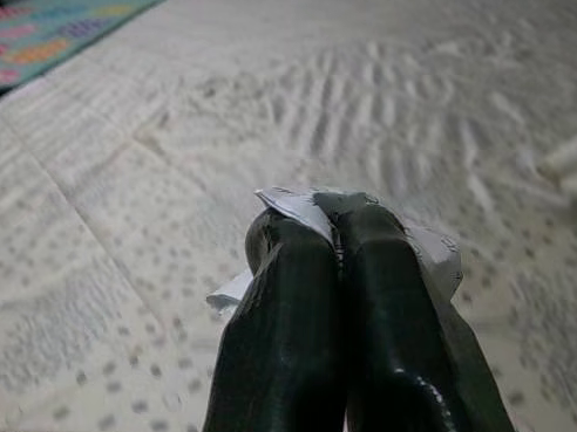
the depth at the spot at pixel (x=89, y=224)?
40.4 centimetres
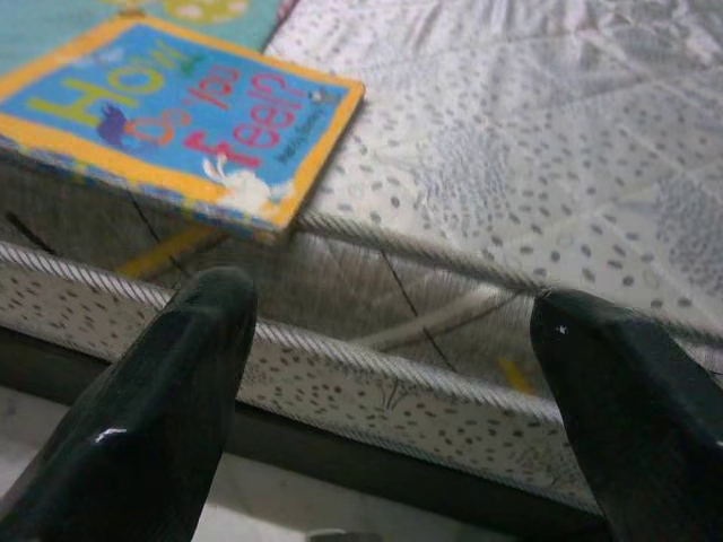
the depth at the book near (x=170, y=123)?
26.4 centimetres
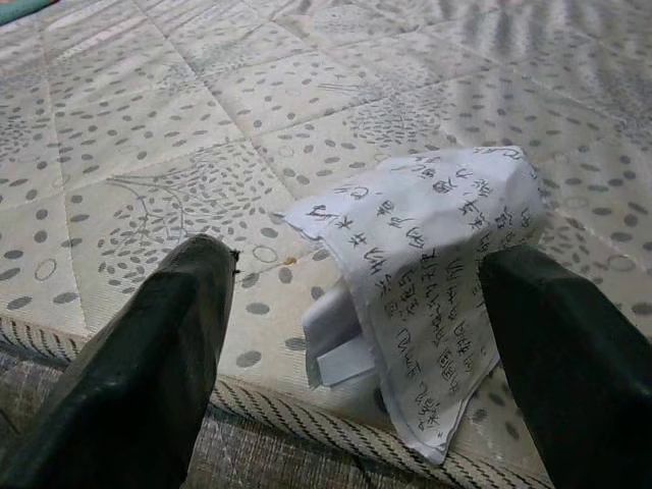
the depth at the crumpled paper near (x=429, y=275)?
10.4 centimetres
